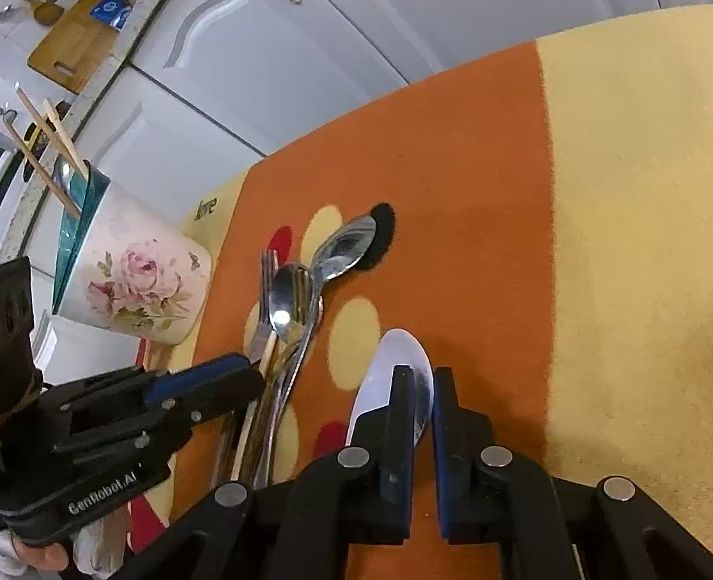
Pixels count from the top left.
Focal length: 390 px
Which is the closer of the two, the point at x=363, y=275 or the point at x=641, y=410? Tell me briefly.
Going with the point at x=641, y=410.
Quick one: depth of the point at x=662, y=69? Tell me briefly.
Somewhere near 10.6 cm.
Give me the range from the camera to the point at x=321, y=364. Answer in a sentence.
Its depth is about 18.1 cm.
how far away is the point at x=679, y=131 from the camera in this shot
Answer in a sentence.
The point at x=679, y=131 sits about 9.7 cm away.
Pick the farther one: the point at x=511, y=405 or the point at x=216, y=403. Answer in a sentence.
The point at x=216, y=403 lies farther out.
